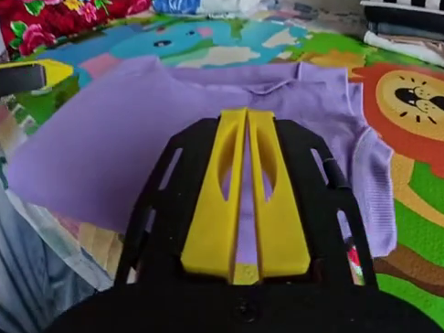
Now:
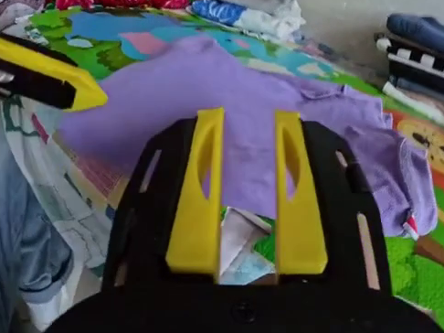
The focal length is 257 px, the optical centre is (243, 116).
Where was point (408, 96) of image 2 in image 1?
[393, 41]
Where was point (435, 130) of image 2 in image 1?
[427, 75]
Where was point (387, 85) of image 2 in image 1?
[368, 34]
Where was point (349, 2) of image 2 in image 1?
out of view
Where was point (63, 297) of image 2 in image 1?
hidden
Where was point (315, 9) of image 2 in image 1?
out of view
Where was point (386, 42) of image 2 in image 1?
out of view
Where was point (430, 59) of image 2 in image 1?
out of view
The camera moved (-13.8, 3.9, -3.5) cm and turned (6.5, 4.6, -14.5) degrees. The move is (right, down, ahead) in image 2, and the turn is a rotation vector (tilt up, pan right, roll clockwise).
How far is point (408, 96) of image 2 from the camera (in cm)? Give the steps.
Same point in image 1: (393, 41)
Lens distortion: too large to triangulate
Depth ≈ 81.2 cm
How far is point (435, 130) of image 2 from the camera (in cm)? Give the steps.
Same point in image 1: (427, 75)
Lens distortion: too large to triangulate
Depth ≈ 65.4 cm
